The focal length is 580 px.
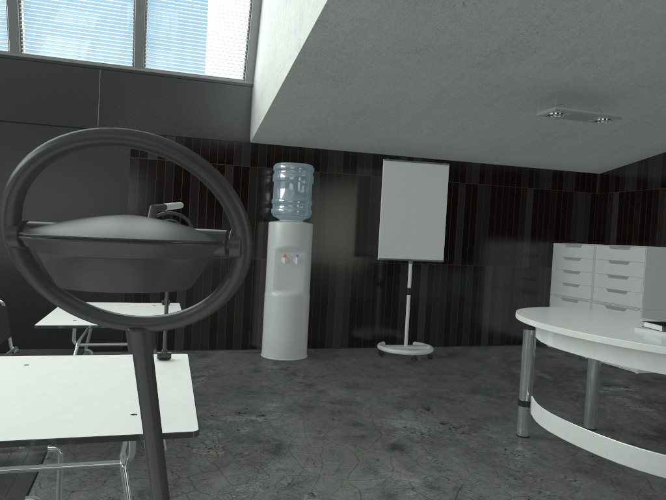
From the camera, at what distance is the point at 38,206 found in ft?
16.3

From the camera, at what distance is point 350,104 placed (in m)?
4.53

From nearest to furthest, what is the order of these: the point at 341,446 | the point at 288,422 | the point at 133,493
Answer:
1. the point at 133,493
2. the point at 341,446
3. the point at 288,422

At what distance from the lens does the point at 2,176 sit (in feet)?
16.1

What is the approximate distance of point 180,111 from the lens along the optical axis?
530 centimetres

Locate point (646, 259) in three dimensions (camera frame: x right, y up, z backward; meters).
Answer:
(2.84, -0.09, -5.22)

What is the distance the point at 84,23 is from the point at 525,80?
371cm

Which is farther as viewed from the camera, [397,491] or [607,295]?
[607,295]

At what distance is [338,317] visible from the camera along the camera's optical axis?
19.1 ft

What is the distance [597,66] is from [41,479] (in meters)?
4.03

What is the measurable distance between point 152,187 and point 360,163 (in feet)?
6.64

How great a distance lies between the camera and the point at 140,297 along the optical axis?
5.24 meters

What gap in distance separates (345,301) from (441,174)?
157cm

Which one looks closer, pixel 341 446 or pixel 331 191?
pixel 341 446

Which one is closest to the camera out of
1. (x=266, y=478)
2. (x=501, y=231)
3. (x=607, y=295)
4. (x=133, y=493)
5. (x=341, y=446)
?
(x=133, y=493)

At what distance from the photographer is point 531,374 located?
3.38 m

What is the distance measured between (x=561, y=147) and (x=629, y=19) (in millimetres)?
2449

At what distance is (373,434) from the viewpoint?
11.0 ft

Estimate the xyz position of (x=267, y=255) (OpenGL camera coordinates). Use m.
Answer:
(-0.60, -0.05, -5.27)

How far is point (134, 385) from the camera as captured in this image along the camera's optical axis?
1787mm

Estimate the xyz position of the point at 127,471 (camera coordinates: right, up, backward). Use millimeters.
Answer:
(-531, -570, -1488)

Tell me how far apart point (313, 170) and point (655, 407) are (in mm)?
3331
